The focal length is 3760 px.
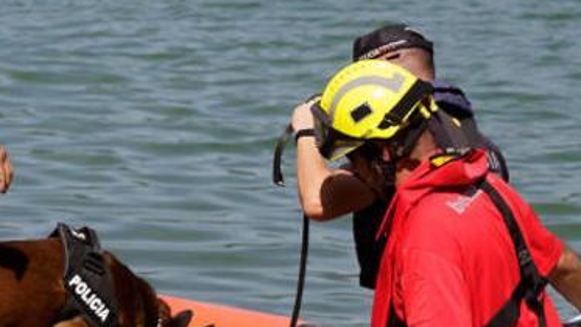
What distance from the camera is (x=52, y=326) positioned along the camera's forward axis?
11728mm

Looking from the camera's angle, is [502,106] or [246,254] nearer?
[246,254]

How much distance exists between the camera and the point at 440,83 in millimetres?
10997

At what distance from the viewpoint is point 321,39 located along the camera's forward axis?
30.2 metres

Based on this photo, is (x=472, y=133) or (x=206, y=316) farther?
(x=206, y=316)

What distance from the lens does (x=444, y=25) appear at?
30.6 m

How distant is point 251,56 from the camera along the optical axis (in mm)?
29464

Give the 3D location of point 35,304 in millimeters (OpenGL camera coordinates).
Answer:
(-787, -434, -11573)

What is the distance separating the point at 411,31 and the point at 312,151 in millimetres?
468

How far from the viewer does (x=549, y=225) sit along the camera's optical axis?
70.0ft

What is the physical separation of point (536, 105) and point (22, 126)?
3.69 metres

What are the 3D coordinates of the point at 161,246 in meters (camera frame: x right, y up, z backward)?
(-0.70, -0.45, -20.33)

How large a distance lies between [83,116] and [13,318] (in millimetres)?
14563

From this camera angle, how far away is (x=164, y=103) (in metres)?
26.6

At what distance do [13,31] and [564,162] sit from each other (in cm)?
799

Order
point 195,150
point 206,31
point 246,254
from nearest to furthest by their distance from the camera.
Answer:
point 246,254 < point 195,150 < point 206,31

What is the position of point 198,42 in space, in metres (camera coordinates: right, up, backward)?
(-0.74, 0.97, -30.24)

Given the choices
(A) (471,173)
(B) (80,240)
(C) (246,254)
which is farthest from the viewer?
(C) (246,254)

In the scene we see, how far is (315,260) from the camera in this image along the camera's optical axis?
2021 centimetres

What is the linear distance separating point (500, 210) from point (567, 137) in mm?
15493

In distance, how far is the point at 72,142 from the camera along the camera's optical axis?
24684mm

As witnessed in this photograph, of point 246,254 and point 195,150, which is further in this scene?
point 195,150

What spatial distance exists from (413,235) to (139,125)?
1631 cm
